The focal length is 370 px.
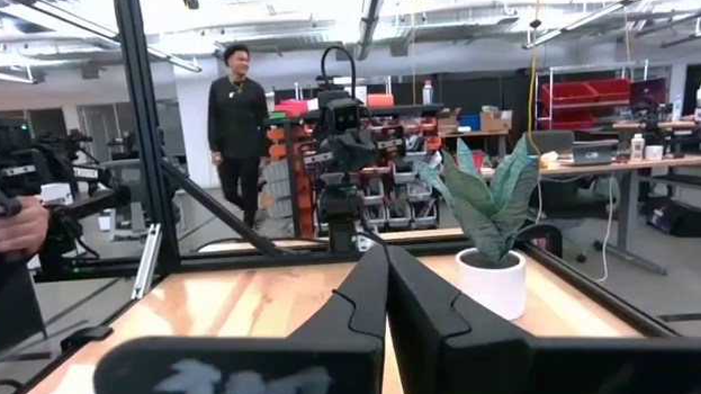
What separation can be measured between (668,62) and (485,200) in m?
5.077

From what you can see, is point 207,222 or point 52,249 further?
point 207,222

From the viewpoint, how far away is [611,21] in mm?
4157

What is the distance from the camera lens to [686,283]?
214.0 cm

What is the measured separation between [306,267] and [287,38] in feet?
14.610

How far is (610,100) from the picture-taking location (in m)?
3.480

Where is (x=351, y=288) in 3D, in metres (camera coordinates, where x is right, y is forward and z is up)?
(0.000, 0.075, -0.019)

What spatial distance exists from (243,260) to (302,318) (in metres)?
0.266

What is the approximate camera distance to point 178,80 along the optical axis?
15.512 feet

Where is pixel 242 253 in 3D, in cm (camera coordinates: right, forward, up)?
(-23.2, 77.7, -12.2)

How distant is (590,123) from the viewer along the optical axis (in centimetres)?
355.1

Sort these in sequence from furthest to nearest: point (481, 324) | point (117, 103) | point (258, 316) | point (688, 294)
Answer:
point (117, 103), point (688, 294), point (258, 316), point (481, 324)

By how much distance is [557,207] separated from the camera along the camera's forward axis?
255.0cm

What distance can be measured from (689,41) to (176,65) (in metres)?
6.118

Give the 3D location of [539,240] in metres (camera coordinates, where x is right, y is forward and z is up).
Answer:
(0.379, 0.728, -0.087)

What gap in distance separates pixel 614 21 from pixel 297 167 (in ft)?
13.673

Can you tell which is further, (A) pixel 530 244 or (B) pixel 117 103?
(B) pixel 117 103

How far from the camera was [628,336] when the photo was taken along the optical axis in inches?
16.80

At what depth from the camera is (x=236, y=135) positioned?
2.553 meters

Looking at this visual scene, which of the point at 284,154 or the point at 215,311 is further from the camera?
the point at 284,154

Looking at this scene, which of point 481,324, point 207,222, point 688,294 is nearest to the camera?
point 481,324

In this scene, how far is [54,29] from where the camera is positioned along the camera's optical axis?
419.3 cm

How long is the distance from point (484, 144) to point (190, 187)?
3.287 meters
